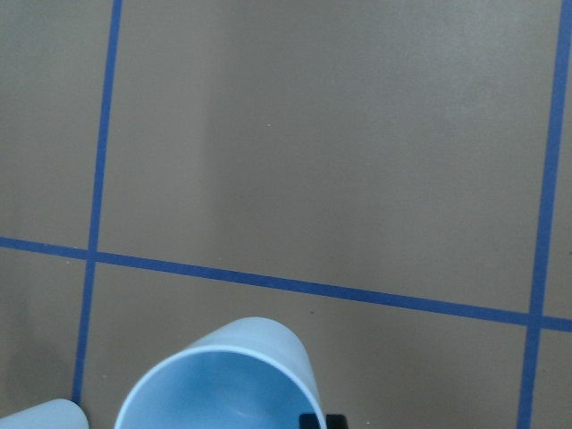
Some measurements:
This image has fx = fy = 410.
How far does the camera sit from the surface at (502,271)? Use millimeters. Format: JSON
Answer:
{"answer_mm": 329}
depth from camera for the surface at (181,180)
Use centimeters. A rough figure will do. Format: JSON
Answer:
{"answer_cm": 38}
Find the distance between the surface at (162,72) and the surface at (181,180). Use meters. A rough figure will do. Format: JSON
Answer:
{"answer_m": 0.10}
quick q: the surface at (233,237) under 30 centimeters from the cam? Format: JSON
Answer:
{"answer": false}
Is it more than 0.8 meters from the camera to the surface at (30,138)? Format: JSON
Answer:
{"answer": false}
